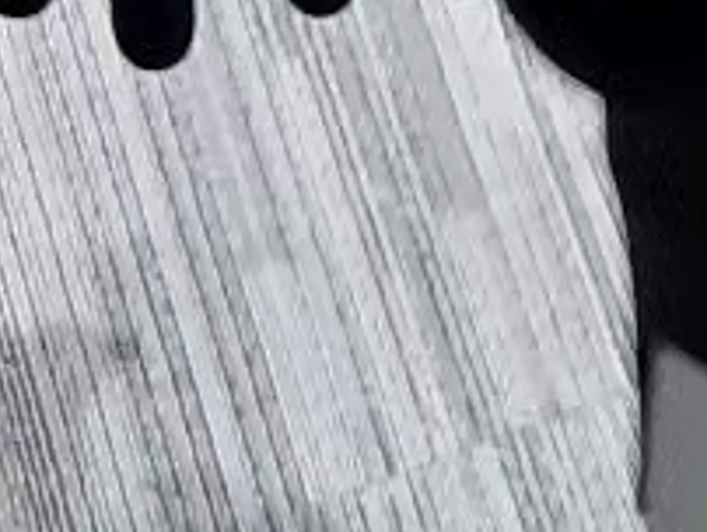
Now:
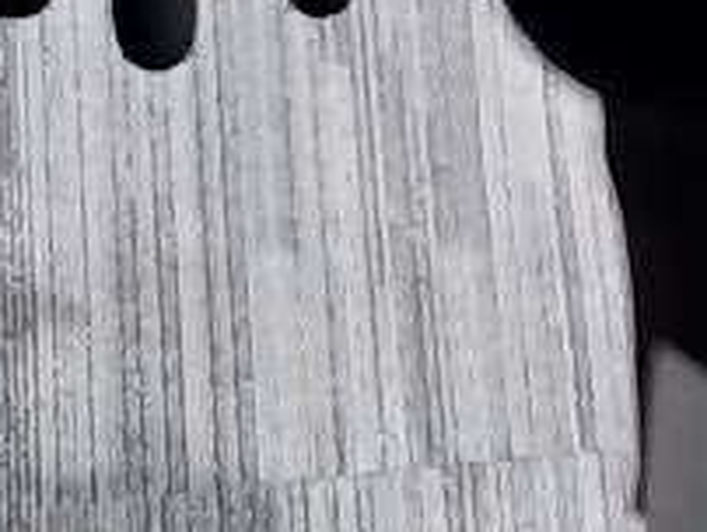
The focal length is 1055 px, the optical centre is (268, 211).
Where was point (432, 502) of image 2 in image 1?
[491, 479]
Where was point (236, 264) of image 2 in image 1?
[232, 289]
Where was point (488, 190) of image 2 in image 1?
[471, 146]
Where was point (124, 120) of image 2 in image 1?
[80, 168]
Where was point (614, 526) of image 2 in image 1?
hidden
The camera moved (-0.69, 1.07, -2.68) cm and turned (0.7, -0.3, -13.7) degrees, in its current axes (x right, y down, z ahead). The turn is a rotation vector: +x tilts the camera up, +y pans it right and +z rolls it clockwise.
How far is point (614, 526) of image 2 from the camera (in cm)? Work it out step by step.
Match in image 1: hidden, so can't triangulate
Depth ≈ 56.3 cm
